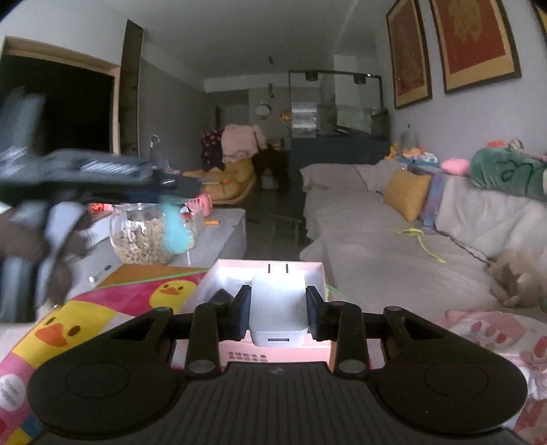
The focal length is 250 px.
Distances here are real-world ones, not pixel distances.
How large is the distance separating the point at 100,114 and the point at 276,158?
8.592ft

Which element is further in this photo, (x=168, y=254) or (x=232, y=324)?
(x=168, y=254)

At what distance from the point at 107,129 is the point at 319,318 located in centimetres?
302.5

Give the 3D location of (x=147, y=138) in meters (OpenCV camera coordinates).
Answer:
(-1.802, -1.291, 3.035)

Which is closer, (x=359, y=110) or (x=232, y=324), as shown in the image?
(x=232, y=324)

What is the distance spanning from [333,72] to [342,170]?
112.7cm

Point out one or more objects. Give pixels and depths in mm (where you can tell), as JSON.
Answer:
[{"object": "colourful duck-pattern mat", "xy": [103, 308], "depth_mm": 381}, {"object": "open pink box", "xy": [251, 269]}, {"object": "yellow cushion", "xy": [406, 193], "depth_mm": 1224}, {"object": "low grey table", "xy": [226, 236], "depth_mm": 1145}, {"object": "white plug charger", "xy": [278, 308], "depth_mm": 117}, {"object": "grey sofa", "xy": [392, 246], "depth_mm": 861}]

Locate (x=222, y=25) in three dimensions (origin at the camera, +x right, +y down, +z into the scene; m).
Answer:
(-0.752, -2.781, 2.552)

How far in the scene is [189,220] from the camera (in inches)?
38.88

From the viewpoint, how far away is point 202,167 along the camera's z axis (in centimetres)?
269.4

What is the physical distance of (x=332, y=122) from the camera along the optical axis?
2311mm

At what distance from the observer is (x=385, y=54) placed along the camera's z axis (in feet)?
6.551

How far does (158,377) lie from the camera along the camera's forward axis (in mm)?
48

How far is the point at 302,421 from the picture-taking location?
39 millimetres

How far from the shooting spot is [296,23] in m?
2.531

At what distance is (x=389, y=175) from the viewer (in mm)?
1722

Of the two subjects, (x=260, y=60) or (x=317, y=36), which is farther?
(x=260, y=60)

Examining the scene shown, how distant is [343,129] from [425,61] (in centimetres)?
110.7
